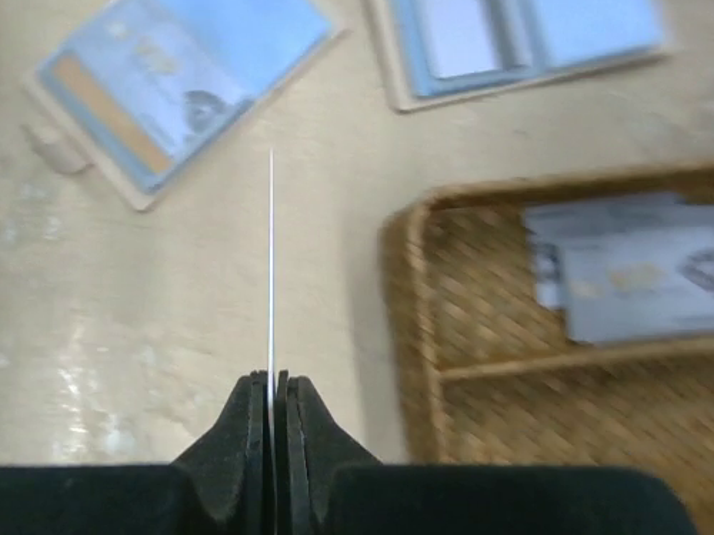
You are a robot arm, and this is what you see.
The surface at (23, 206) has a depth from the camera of 32 cm.
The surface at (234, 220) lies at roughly 33 cm from the camera.
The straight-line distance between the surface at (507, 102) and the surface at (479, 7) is 5 cm.
